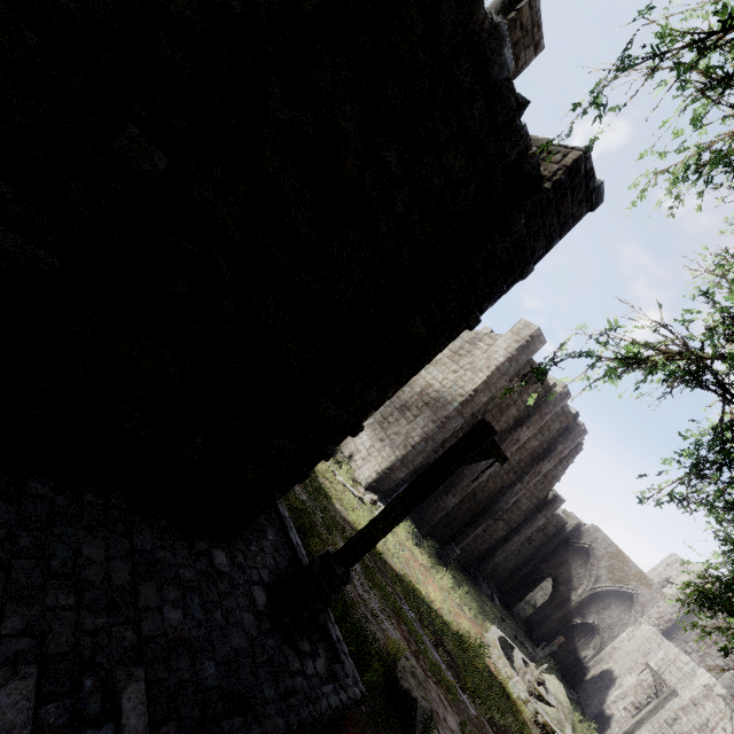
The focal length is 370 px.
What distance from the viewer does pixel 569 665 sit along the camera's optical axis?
28234 mm

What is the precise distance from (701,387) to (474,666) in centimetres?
1359

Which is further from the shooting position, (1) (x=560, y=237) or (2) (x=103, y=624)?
(1) (x=560, y=237)

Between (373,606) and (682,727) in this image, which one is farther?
(682,727)

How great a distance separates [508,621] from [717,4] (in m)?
30.4

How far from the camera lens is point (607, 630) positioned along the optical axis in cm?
2805

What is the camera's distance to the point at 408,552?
16969 mm

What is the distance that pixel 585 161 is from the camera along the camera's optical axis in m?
5.95

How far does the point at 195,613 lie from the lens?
5.00 meters

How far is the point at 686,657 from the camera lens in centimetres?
2147

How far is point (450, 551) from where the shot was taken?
21156mm

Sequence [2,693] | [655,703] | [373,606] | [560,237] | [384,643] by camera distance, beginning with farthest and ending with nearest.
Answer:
[655,703] → [373,606] → [384,643] → [560,237] → [2,693]

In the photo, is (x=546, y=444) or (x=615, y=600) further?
(x=615, y=600)

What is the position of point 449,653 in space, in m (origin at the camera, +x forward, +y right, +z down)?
(12.09, 2.70, 9.43)

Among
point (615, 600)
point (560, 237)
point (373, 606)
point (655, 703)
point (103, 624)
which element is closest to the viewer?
point (103, 624)

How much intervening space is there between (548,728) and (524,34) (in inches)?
855

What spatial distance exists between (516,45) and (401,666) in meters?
15.7

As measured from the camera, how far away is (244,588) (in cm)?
604

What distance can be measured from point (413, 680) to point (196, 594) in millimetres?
6579

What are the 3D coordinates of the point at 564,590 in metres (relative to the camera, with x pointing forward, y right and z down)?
(29.28, 15.78, 17.80)

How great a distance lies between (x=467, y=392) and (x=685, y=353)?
1565cm

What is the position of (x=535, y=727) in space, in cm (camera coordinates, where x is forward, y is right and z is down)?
(1291, 591, 1268)

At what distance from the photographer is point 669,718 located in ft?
61.1
